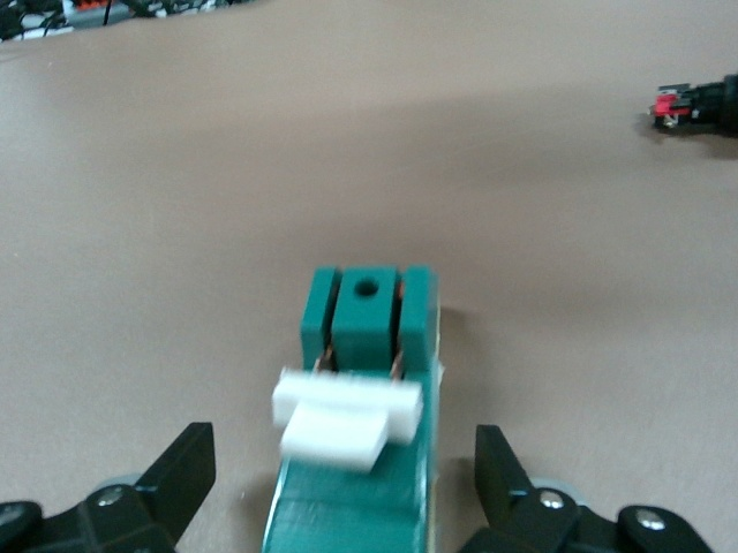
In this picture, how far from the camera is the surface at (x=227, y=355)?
8.0 in
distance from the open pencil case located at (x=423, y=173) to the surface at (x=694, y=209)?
There isn't an open pencil case in this view.
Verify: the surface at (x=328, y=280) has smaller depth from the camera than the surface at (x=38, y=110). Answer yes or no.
yes
